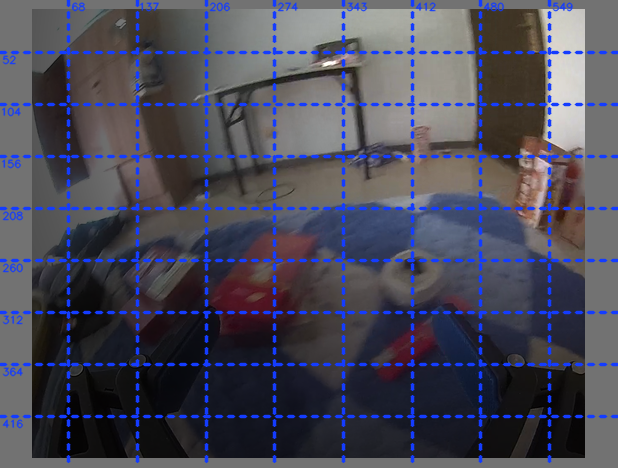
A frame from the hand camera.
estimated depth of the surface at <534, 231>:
222mm
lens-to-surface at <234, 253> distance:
314mm
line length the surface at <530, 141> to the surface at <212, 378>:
1331mm
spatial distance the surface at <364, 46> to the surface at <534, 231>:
2052mm
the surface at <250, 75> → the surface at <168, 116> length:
792mm
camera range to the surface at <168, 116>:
1854mm
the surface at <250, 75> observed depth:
1798mm
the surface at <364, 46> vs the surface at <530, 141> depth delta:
849mm
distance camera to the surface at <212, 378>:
187mm
